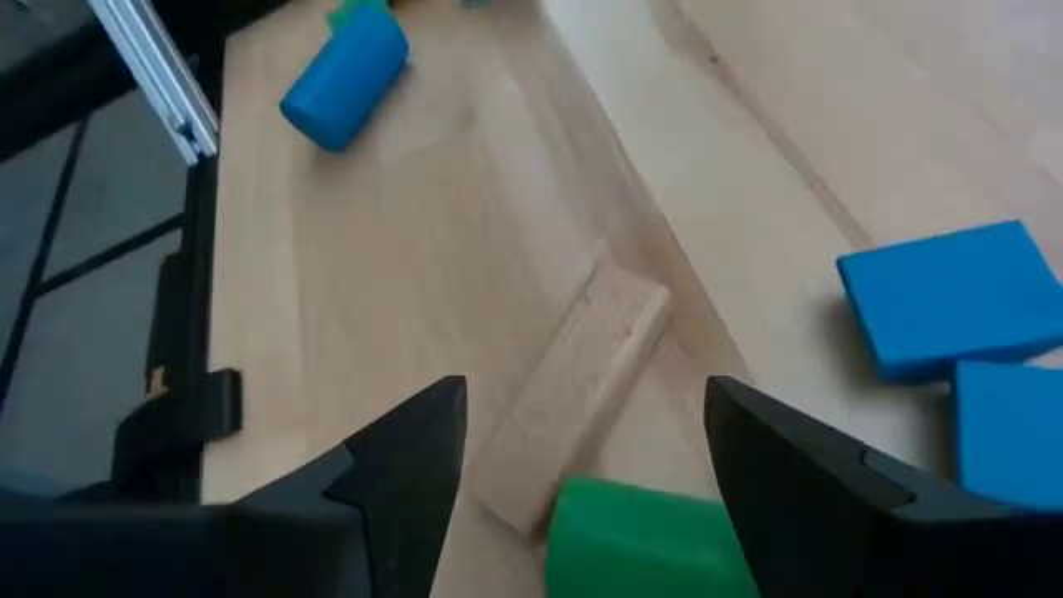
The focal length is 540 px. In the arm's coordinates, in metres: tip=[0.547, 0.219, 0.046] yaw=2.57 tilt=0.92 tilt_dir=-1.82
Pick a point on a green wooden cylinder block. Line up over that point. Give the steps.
Green wooden cylinder block: pixel (640, 535)
Spot straight below the gripper: (639, 440)
Offset right in the image: about 0.004 m
Offset up in the image: about -0.026 m
Image right, in the arm's axes = (cos(yaw), sin(yaw)) = (cos(2.57), sin(2.57)) = (-0.841, 0.541)
Image up, in the arm's axes = (-sin(yaw), cos(yaw)) = (-0.541, -0.841)
Move = offset right * image right + offset up * image up = 0.004 * (-0.841, 0.541) + (-0.026) * (-0.541, -0.841) = (0.011, 0.024) m
Goal = tip + move = (0.547, 0.219) + (0.011, 0.024) = (0.558, 0.243) m
Distance to move = sqrt(0.011^2 + 0.024^2) = 0.026 m
Lined up to begin with (within 0.02 m)? 0.026 >= 0.02, so no
